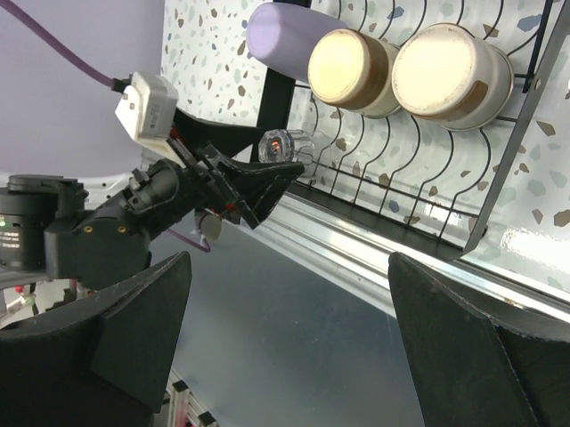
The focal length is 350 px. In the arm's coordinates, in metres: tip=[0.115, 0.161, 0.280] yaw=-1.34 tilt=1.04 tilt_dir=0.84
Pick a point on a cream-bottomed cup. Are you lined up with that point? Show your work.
Cream-bottomed cup: pixel (451, 79)
Going straight down, the gripper lands at: (476, 219)
Error right in the image ≈ 0.007 m, after correcting for the viewing angle (in raw pixels, the point is left of the landing spot)
Error up in the image ≈ 0.108 m
Image right, in the arm's axes = (cos(yaw), sin(yaw)) = (cos(-1.34), sin(-1.34)) = (0.229, -0.973)
Image up, in the arm's axes = (-sin(yaw), cos(yaw)) = (0.973, 0.229)
Move = error right * image right + error up * image up = 0.007 * (0.229, -0.973) + 0.108 * (0.973, 0.229) = (0.107, 0.018) m
New position = tip + move = (0.115, 0.161) + (0.107, 0.018) = (0.222, 0.179) m
Distance to move = sqrt(0.107^2 + 0.018^2) = 0.109 m
Lined up (within 0.02 m)? 0.109 >= 0.02, so no
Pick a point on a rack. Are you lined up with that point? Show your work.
Rack: pixel (422, 184)
Going straight down, the gripper lands at: (476, 219)
Error right in the image ≈ -0.061 m
Error up in the image ≈ 0.034 m
Image right, in the arm's axes = (cos(yaw), sin(yaw)) = (cos(-1.34), sin(-1.34)) = (0.229, -0.973)
Image up, in the arm's axes = (-sin(yaw), cos(yaw)) = (0.973, 0.229)
Move = error right * image right + error up * image up = -0.061 * (0.229, -0.973) + 0.034 * (0.973, 0.229) = (0.019, 0.067) m
New position = tip + move = (0.115, 0.161) + (0.019, 0.067) = (0.134, 0.228) m
Distance to move = sqrt(0.019^2 + 0.067^2) = 0.070 m
Lined up (within 0.02 m)? 0.070 >= 0.02, so no
